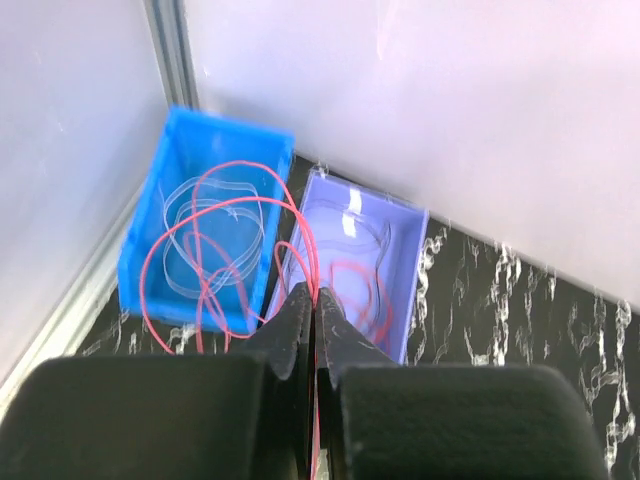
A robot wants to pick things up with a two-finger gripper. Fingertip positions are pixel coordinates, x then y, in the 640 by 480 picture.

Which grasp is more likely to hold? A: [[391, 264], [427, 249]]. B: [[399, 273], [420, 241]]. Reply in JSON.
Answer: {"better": "A", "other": "finger_hits_object"}

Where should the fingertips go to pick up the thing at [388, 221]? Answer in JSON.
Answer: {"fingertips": [[392, 248], [427, 264]]}

